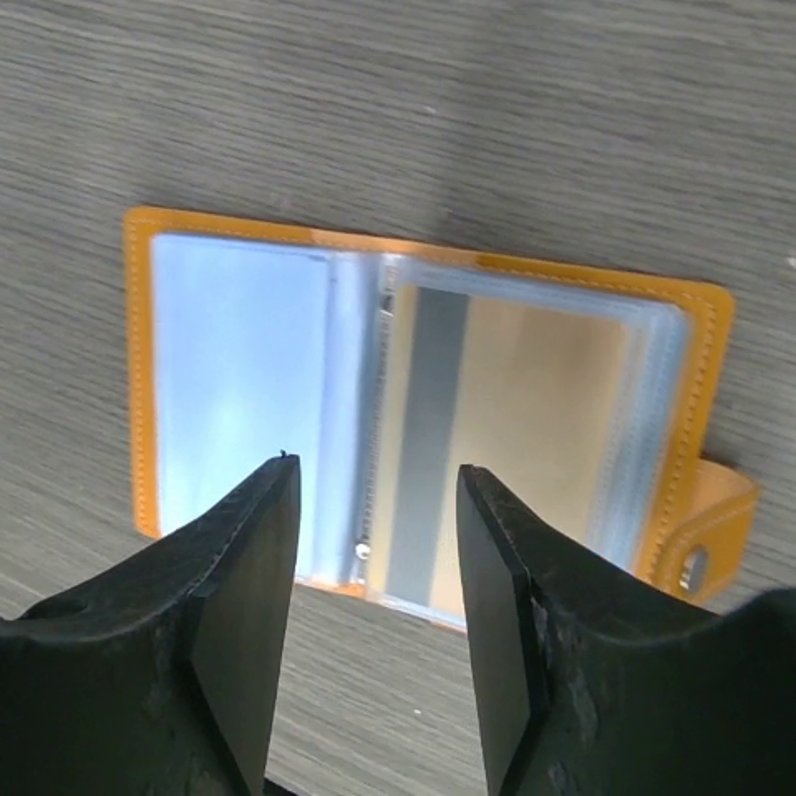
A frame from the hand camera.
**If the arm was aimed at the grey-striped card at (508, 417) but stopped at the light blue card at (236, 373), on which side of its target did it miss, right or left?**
left

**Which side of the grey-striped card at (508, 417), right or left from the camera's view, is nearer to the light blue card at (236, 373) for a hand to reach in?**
left

